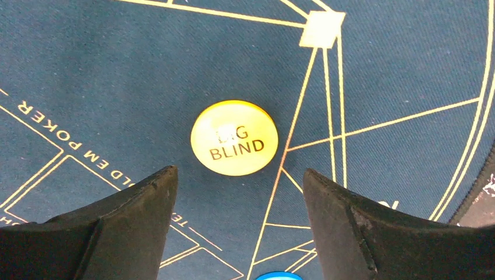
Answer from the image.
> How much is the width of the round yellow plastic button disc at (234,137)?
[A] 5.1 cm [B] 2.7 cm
[A]
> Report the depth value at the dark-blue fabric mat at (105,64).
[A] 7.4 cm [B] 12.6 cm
[B]
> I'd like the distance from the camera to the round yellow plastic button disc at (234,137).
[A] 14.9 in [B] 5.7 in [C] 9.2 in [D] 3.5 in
[B]
